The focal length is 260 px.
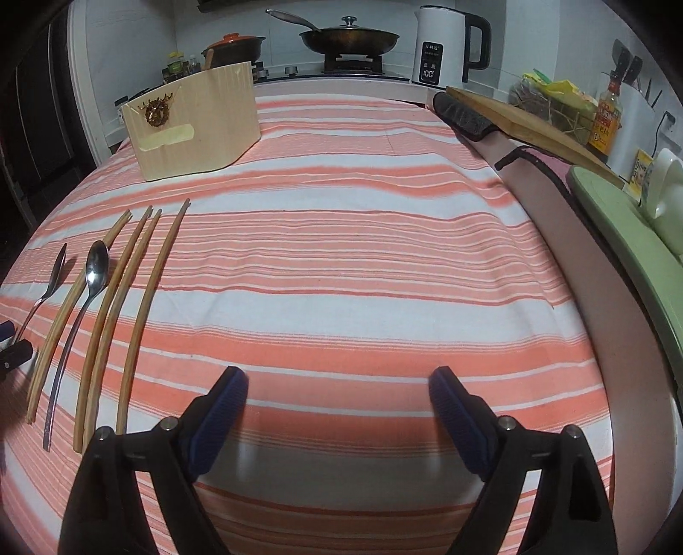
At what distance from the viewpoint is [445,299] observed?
0.136 metres

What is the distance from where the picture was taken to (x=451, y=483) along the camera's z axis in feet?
0.262

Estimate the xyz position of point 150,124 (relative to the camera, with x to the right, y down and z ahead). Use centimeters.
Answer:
(-21.4, -19.6, 19.6)

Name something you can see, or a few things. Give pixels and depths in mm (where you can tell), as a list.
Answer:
- wall (587,46)
- orange lid (231,38)
- wooden cutting board (529,123): 196 mm
- gas stove (352,64)
- white electric kettle (444,45)
- glass lid (348,24)

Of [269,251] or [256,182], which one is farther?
[256,182]

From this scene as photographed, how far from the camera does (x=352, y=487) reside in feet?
0.274

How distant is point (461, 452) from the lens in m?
0.072

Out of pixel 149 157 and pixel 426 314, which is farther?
pixel 149 157

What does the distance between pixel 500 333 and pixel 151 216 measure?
30.1cm

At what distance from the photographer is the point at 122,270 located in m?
0.159

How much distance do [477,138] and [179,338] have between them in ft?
1.162

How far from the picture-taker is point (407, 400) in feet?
0.345

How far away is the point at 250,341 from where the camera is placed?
12.5 cm

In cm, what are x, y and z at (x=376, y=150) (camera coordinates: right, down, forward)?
(4.5, -16.2, 26.0)

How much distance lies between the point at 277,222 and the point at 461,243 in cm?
13.2

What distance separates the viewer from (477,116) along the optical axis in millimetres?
238

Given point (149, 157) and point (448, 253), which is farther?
point (149, 157)

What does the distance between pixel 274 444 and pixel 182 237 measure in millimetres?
168
